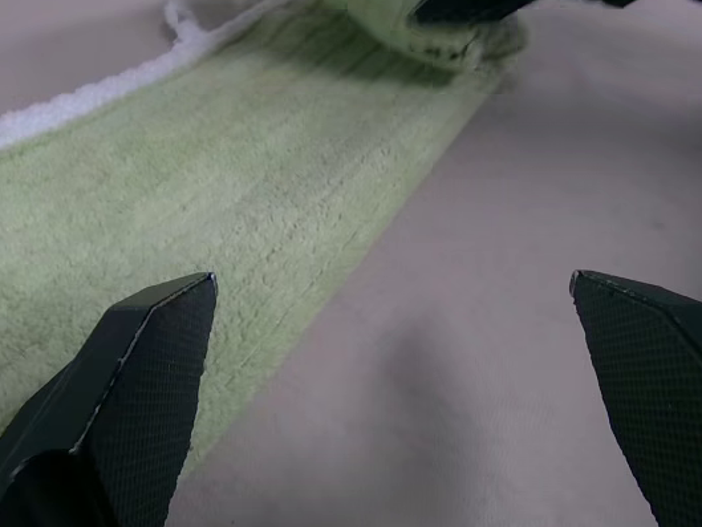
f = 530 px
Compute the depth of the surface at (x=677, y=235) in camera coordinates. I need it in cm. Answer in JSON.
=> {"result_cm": 20}
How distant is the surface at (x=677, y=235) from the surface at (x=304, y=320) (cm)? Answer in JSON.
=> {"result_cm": 15}
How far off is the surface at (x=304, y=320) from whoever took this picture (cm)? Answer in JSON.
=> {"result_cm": 14}
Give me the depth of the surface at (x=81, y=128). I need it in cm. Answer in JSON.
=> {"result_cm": 18}
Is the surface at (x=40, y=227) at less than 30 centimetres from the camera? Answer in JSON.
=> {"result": true}
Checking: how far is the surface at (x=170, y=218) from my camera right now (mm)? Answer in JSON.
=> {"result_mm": 153}
